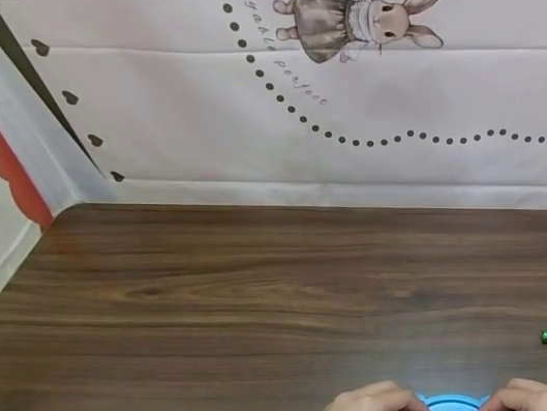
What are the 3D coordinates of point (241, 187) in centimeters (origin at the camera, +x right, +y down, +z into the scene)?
(-3.9, -2.6, 74.0)

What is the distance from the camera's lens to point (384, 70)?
1.892 ft

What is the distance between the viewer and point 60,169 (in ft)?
2.530

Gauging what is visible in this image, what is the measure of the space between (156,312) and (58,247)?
198 millimetres

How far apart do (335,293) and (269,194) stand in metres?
0.204

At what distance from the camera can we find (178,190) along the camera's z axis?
766 millimetres

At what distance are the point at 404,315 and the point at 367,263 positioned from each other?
0.321 ft

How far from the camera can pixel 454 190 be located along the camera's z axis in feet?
2.179

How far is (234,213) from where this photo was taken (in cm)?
77.5

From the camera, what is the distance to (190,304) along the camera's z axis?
0.635 meters

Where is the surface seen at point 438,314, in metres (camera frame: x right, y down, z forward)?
(0.183, 0.138, 0.545)

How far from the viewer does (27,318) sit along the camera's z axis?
672 mm

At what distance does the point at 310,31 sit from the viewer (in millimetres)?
556

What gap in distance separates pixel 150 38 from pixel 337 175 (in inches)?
10.32

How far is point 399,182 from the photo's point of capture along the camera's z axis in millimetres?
673

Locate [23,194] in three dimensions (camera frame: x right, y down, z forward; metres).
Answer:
(-0.300, -0.012, 0.757)
